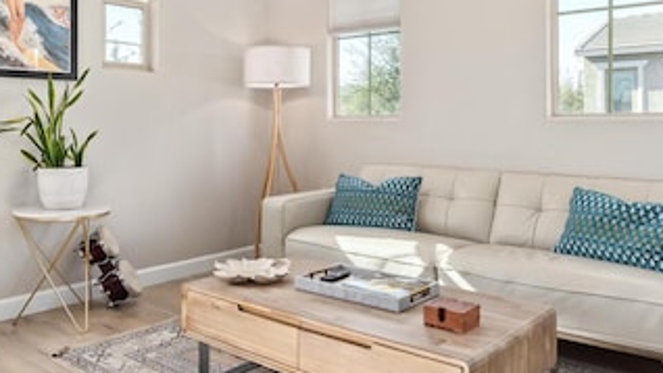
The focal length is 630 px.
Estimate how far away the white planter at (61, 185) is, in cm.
336.1
